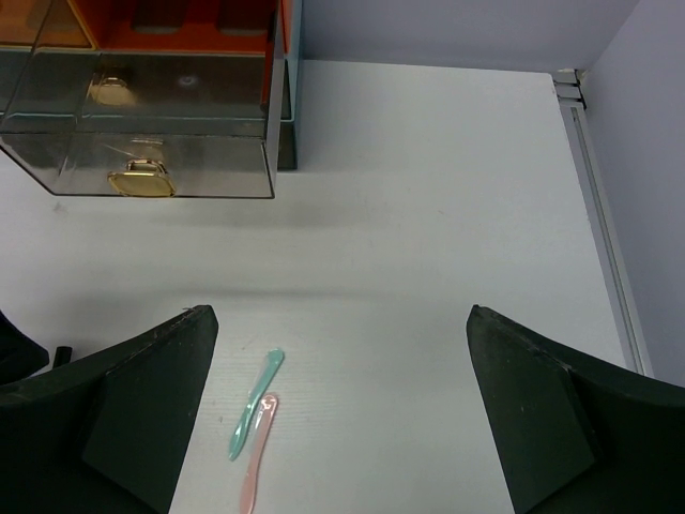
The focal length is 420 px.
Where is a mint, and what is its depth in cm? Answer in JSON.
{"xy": [255, 405], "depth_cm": 39.2}
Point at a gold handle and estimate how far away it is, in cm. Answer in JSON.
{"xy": [141, 179], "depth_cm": 25.8}
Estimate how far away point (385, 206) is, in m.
0.493
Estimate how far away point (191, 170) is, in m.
0.266
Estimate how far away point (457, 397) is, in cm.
40.3
